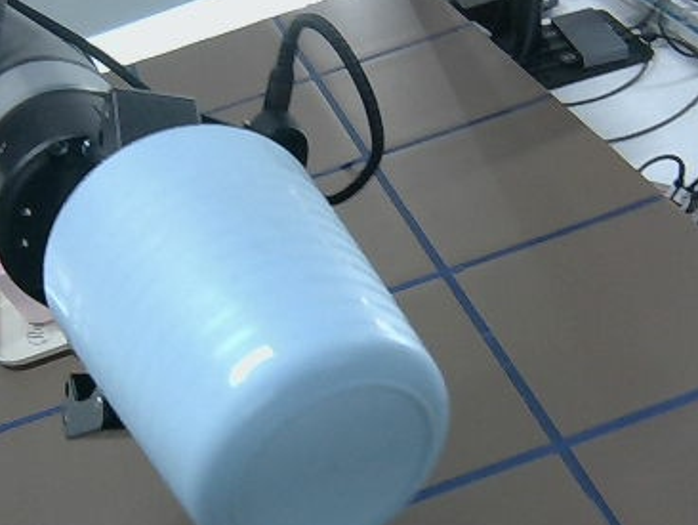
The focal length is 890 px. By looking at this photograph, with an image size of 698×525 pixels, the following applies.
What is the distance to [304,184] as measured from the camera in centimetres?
26.9

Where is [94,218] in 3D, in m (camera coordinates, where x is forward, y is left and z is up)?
(0.258, 0.074, 0.013)

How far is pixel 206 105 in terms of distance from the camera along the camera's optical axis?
126.1cm

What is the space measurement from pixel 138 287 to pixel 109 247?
0.066 ft

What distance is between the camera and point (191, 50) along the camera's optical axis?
1409 millimetres

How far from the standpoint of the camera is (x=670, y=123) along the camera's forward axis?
113.7cm

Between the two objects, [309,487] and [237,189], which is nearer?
[309,487]

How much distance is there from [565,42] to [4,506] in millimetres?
984

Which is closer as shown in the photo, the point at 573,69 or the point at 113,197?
the point at 113,197

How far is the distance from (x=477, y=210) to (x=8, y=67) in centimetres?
64.0

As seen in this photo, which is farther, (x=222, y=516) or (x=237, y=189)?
(x=237, y=189)

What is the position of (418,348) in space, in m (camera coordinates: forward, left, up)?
(0.225, -0.018, -0.022)

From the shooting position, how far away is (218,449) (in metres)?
0.207

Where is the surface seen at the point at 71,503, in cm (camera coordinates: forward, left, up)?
(74.9, 24.1, -20.9)

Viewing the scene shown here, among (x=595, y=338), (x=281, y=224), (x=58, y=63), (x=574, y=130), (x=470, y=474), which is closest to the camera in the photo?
(x=281, y=224)

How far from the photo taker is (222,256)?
232 mm

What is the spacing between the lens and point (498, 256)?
35.31 inches

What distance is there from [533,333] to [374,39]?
25.50 inches

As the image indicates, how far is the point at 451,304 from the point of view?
85.5 centimetres

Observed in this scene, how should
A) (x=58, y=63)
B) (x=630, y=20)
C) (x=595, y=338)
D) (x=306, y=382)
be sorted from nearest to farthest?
1. (x=306, y=382)
2. (x=58, y=63)
3. (x=595, y=338)
4. (x=630, y=20)

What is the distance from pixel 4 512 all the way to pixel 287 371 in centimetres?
64.7

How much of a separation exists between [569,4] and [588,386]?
84.7 centimetres

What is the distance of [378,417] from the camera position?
22.1cm
